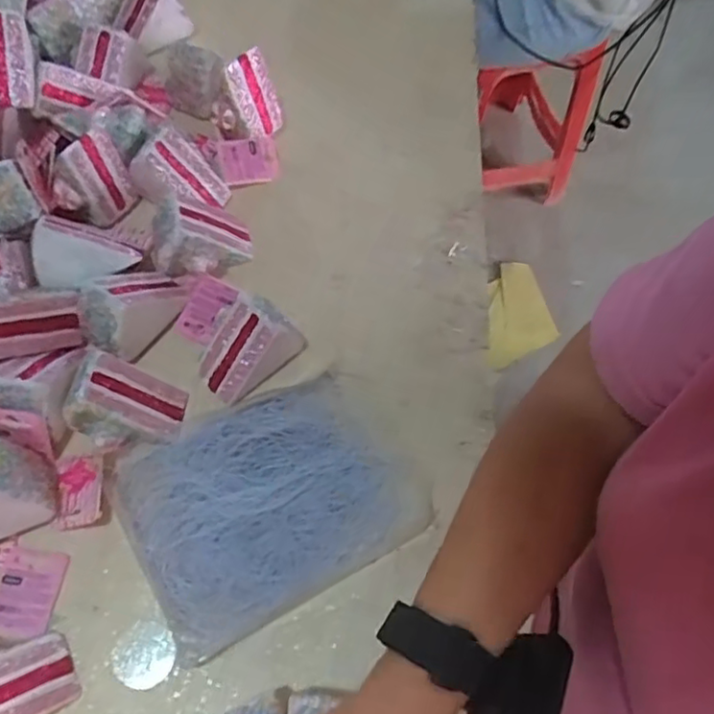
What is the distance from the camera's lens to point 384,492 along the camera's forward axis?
548 mm

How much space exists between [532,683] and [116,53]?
2.454 ft

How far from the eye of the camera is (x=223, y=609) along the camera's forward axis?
499 mm

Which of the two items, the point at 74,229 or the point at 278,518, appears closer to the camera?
the point at 278,518

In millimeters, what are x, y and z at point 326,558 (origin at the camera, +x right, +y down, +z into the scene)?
(-24, 161, 522)

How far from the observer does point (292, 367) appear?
0.63 m

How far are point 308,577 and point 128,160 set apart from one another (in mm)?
443

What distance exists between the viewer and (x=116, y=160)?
25.25 inches

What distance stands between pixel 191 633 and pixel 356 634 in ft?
0.41

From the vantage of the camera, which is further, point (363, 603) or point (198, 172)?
point (198, 172)

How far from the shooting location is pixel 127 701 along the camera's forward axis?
0.48m

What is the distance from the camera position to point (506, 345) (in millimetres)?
1752

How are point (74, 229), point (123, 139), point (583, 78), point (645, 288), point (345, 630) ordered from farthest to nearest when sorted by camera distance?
point (583, 78) → point (123, 139) → point (74, 229) → point (345, 630) → point (645, 288)

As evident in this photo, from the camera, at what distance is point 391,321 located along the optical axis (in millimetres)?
641

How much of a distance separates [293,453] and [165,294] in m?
0.19

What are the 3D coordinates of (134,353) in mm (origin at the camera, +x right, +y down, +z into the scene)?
(-195, -3, 572)

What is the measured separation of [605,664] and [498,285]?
1.57 m

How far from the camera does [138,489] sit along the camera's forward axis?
1.753ft

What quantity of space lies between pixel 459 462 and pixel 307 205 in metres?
0.34

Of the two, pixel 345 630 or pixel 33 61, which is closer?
pixel 345 630

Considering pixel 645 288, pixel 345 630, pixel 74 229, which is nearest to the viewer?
pixel 645 288

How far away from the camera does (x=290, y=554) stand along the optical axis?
516 millimetres

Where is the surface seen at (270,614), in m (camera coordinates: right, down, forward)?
(-0.067, 0.199, 0.505)
